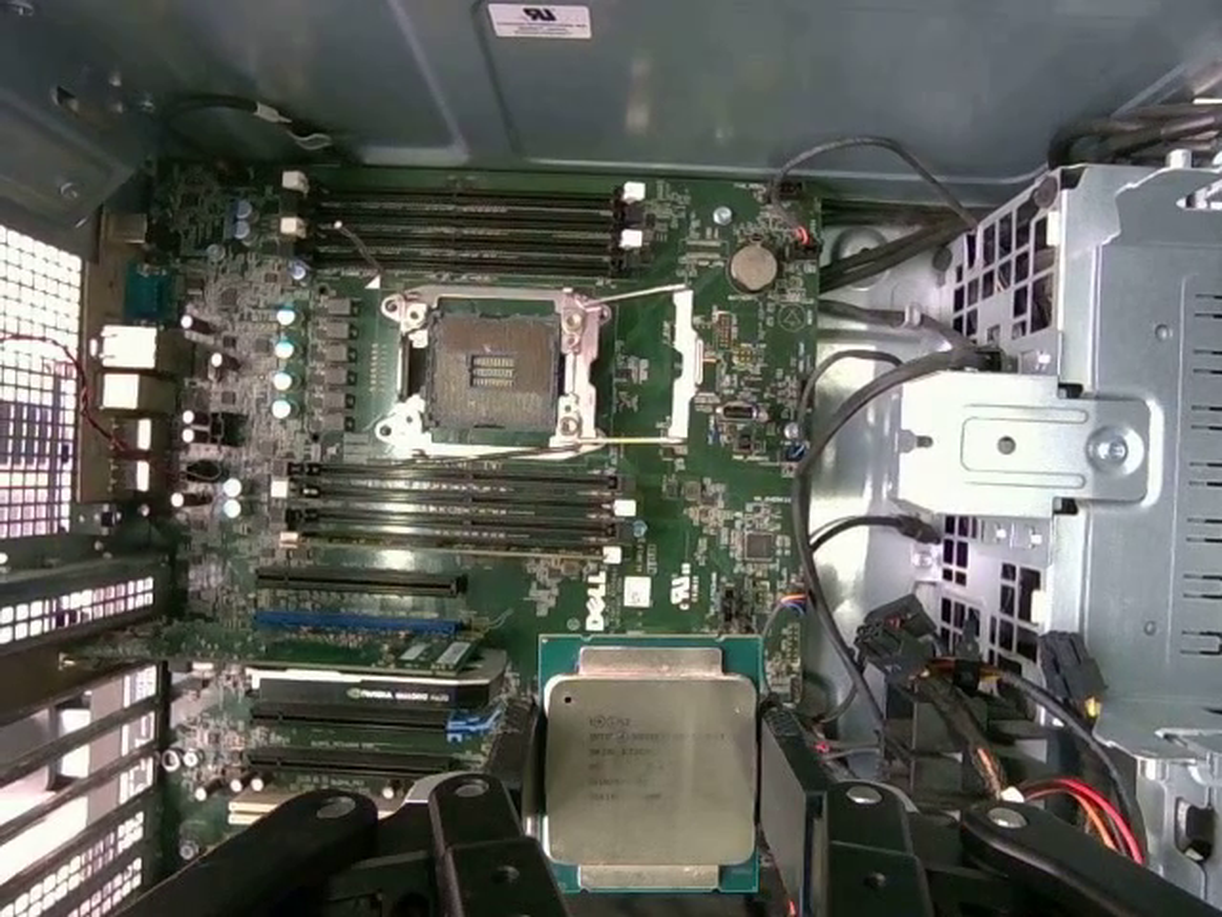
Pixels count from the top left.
- 0.04 meters of clearance, enough for the socket? (Y/N)
= N
- What's the range from the camera to the cpu, in metres?
= 0.151
- Measure the socket near (495, 363) to the board near (726, 518), straight line. Measure in metres.
= 0.124
- Which one is farther, camera-wise: the black card or the board?
= board
- depth from camera for the drive cage
Measure in metres.
= 0.254
